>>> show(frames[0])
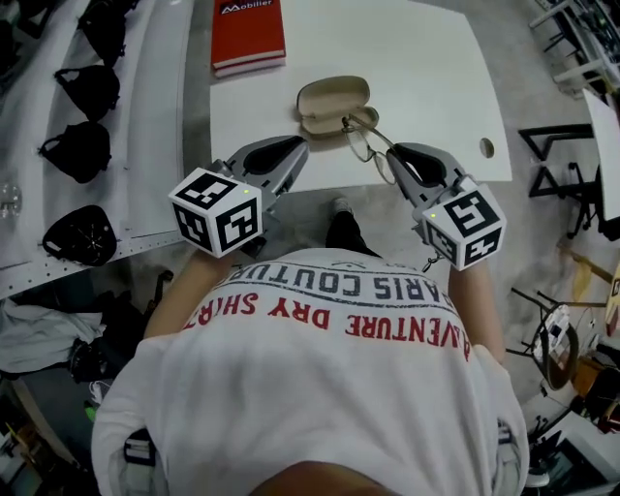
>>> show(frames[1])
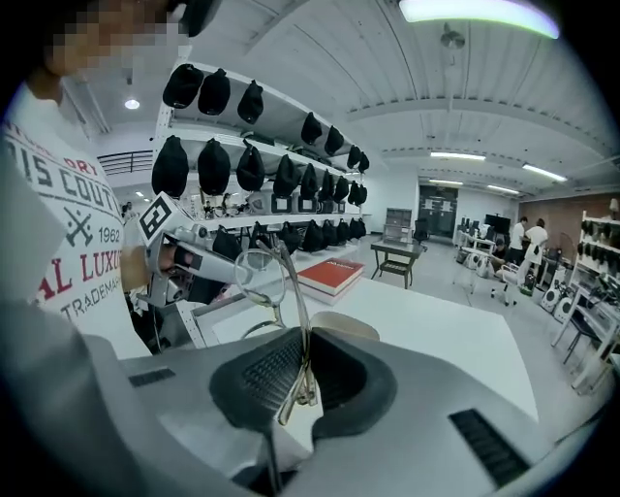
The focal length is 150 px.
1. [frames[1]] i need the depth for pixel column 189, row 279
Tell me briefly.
About 0.20 m from the camera.
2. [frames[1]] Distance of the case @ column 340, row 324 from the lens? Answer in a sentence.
Its depth is about 0.32 m.
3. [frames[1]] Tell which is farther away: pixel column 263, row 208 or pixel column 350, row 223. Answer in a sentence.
Pixel column 350, row 223 sits farther back.
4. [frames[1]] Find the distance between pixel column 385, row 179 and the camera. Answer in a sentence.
That's 4.25 m.
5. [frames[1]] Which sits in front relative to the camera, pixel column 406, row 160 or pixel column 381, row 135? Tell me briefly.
Looks like pixel column 381, row 135.
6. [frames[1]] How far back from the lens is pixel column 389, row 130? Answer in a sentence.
Pixel column 389, row 130 sits about 2.32 m away.
